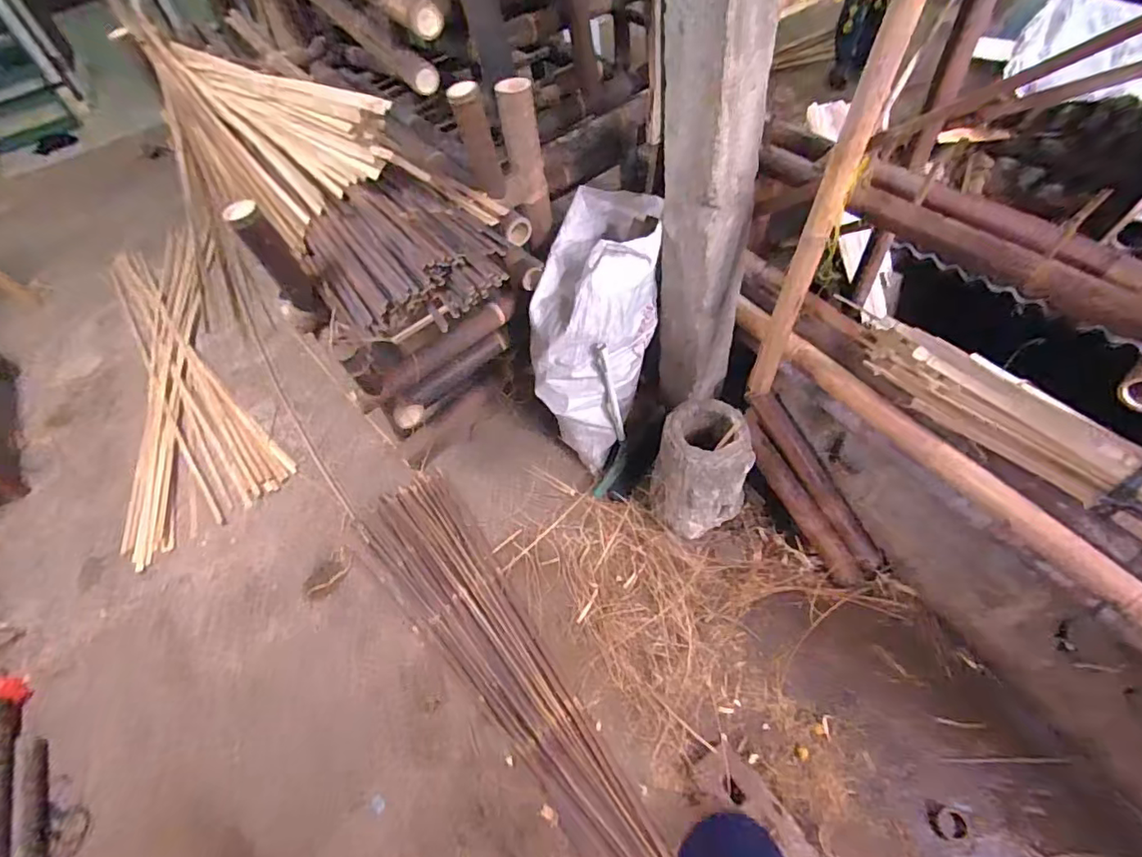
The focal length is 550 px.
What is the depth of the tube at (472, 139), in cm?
127.8
